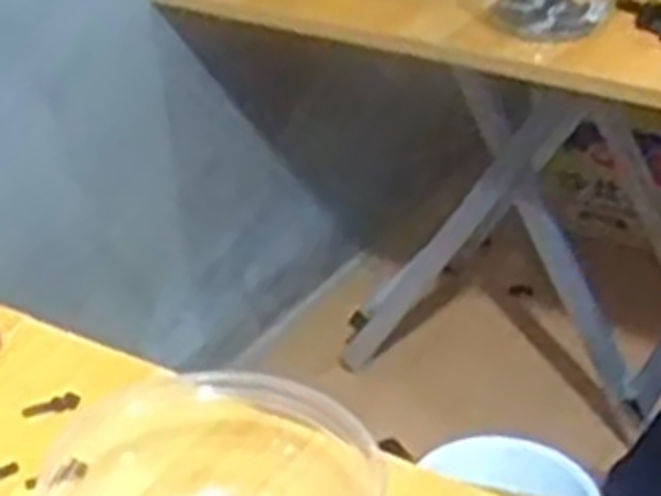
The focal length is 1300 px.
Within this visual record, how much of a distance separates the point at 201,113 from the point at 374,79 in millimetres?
414

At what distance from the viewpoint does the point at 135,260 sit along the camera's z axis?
1339 millimetres

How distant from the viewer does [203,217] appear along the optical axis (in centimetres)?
144.3

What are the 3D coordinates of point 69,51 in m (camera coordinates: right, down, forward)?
(-0.241, -0.182, 1.183)

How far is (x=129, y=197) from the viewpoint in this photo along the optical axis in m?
1.301

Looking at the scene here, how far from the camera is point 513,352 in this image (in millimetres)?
1563

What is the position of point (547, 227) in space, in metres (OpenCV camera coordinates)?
(0.228, -0.021, 1.386)

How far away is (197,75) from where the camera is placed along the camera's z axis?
1.337 meters

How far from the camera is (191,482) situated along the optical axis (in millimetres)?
593

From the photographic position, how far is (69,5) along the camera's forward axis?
1170 mm

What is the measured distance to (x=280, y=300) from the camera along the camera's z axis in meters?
1.632

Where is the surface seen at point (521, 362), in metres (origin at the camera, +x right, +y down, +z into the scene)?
(0.223, 0.135, 1.548)

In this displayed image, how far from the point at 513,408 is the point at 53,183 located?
63.0 cm

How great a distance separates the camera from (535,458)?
122.4cm
